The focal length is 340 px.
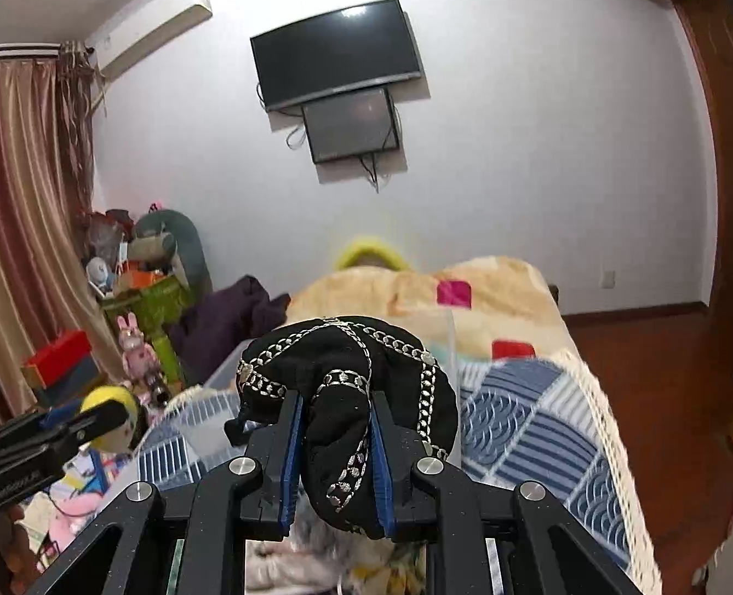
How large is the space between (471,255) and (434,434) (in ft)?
5.072

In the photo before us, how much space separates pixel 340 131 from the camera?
1.365m

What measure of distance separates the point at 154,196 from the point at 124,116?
2.061 feet

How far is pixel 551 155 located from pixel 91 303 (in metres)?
2.454

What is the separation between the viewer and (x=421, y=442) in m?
0.087

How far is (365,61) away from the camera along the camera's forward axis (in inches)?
48.29

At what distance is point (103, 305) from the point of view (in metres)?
1.427

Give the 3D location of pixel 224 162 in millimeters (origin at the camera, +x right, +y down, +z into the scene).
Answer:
(-716, -716, 1558)

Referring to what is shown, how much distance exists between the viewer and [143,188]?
5.444 ft

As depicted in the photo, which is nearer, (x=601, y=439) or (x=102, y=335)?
(x=601, y=439)

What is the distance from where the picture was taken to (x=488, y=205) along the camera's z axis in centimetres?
146.1

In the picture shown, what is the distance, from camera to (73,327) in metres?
1.309

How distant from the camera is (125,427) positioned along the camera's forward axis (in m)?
0.164

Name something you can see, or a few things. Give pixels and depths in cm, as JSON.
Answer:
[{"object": "ball", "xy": [114, 393], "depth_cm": 17.3}]

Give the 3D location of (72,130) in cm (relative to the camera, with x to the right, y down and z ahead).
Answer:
(-178.2, -111.4, 131.7)

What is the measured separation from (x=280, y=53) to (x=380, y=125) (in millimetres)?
602

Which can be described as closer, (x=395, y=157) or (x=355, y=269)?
(x=355, y=269)

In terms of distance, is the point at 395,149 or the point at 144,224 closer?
the point at 395,149
